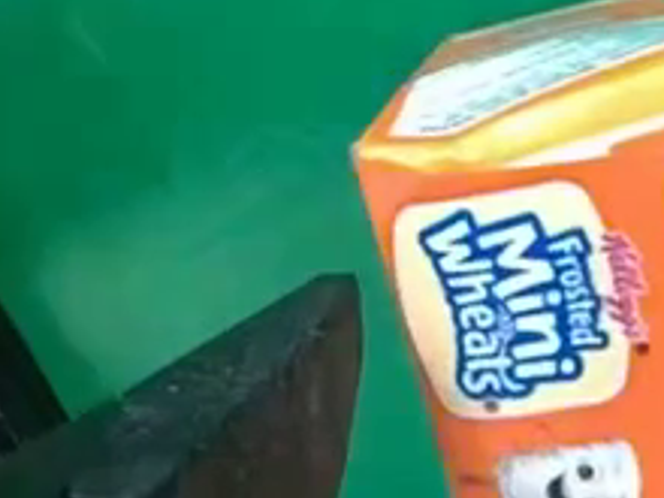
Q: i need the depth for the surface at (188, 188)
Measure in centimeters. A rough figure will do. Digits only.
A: 23
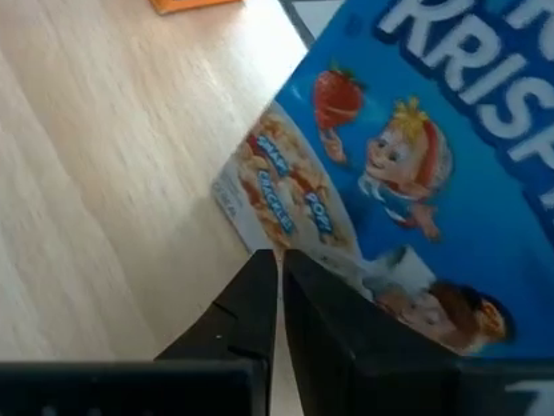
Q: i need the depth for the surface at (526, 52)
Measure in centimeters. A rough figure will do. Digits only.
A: 6
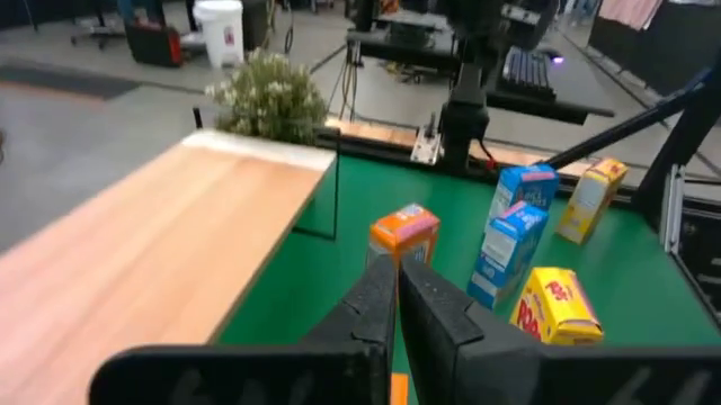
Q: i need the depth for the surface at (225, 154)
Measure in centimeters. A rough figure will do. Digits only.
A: 44
